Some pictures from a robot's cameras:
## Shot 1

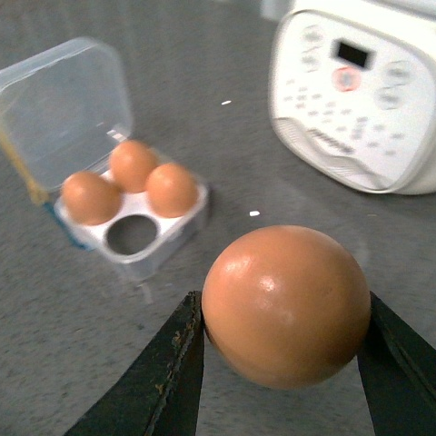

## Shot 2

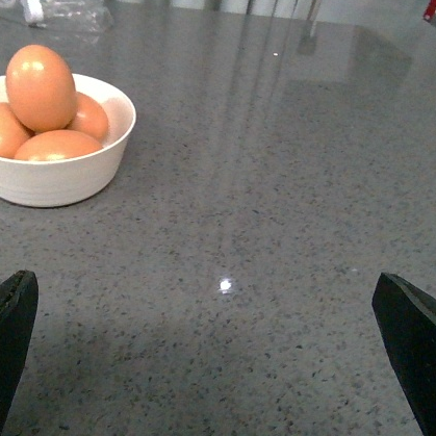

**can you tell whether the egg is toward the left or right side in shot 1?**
right

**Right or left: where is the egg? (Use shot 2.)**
left

